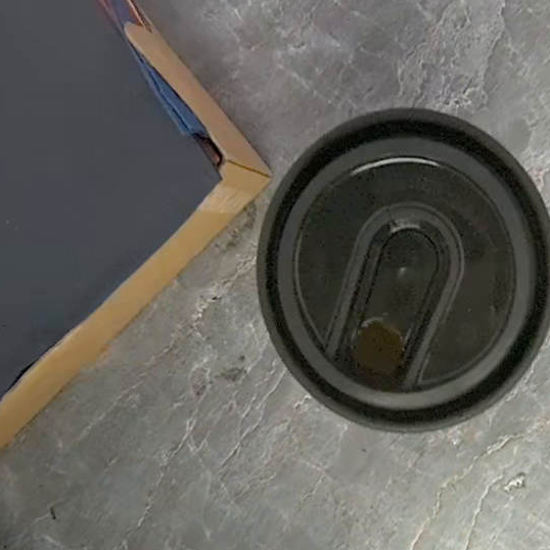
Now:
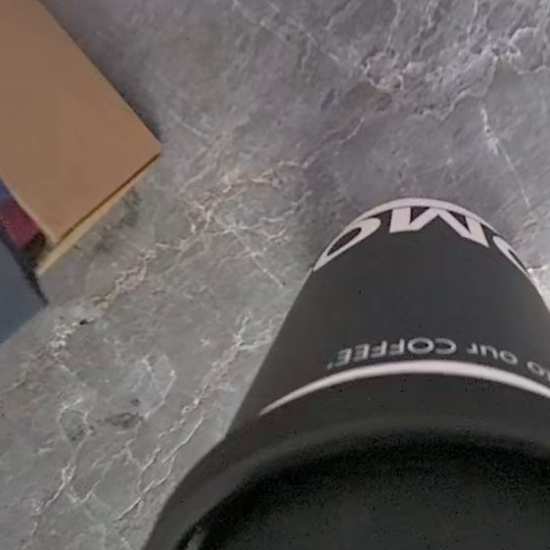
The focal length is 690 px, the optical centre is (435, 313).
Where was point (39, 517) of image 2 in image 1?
[165, 468]
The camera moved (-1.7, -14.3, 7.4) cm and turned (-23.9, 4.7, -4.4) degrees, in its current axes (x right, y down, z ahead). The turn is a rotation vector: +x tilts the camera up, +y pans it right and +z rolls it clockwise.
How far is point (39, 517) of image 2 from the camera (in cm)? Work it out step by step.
Match in image 1: (165, 468)
Lens distortion: small, but non-square pixels can throw off triangulation
Estimated depth ~ 23.8 cm
